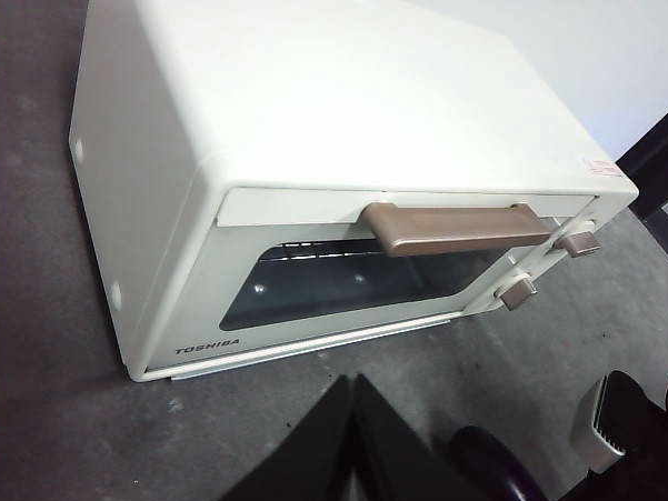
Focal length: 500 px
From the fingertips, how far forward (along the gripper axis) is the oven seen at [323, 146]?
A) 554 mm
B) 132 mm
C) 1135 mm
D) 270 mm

B

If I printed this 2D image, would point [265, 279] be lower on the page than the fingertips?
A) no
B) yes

A

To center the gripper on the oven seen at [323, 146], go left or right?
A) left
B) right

A

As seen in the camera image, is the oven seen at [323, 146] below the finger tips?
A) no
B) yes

A

